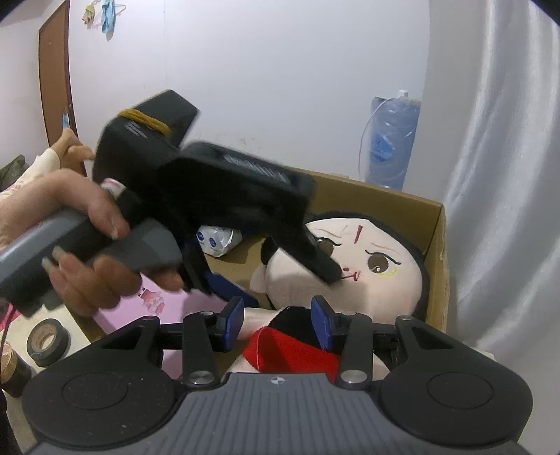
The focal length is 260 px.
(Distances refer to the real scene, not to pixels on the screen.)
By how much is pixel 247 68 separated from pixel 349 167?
2.089 feet

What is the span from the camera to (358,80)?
847mm

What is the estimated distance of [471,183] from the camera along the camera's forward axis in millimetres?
270

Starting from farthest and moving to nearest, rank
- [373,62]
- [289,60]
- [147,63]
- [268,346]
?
[147,63], [289,60], [373,62], [268,346]

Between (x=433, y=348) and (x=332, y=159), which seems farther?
(x=332, y=159)

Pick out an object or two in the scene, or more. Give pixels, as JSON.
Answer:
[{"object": "cardboard box", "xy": [436, 245]}]

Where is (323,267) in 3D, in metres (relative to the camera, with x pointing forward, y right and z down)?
(0.174, 0.030, 0.020)

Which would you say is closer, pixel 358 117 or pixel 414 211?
pixel 414 211

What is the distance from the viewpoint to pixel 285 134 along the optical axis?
3.637 feet

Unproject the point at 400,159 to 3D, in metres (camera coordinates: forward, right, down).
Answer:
(0.801, 0.414, -0.268)

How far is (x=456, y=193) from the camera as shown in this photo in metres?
0.30

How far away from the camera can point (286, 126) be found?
1085 millimetres

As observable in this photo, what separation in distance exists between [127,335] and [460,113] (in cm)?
42.9

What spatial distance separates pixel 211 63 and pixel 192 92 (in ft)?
0.63

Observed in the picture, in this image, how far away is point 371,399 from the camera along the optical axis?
0.162 feet

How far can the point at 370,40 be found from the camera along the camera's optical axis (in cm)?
73.5

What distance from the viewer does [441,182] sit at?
33.7cm

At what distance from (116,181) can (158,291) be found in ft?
0.51
